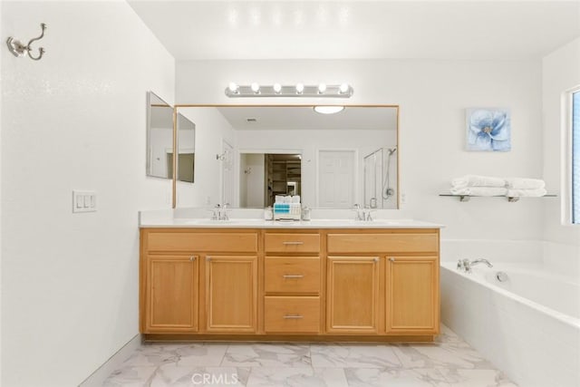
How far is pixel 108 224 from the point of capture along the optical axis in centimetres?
192

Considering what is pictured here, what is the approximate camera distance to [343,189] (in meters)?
2.90

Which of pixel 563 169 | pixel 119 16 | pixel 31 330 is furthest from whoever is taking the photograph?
pixel 563 169

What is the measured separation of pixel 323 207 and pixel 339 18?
1430 mm

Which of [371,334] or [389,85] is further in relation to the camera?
[389,85]

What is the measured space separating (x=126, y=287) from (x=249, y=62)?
2008 mm

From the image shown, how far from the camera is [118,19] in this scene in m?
2.02

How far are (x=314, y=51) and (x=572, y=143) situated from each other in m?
2.19

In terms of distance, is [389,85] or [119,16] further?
[389,85]

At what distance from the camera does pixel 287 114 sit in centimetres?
291

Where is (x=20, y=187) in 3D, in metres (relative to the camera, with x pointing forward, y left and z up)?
(1.30, 1.03, 0.02)

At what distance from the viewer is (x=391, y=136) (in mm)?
2904

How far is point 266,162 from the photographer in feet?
9.56

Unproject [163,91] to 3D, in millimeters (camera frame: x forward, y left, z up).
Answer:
(2725, 1008, 809)

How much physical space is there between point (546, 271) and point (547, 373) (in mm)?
1270

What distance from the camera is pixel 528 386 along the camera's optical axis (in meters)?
1.80

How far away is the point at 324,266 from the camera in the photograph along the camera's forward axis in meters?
2.32

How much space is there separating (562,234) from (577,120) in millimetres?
907

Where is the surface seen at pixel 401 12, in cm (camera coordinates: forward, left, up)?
(218, -71, 116)

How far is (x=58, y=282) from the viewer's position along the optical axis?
59.6 inches

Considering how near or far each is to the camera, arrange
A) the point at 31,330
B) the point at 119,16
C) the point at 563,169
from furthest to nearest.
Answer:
the point at 563,169, the point at 119,16, the point at 31,330

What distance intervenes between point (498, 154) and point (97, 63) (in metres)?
3.05

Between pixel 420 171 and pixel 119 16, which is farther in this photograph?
pixel 420 171
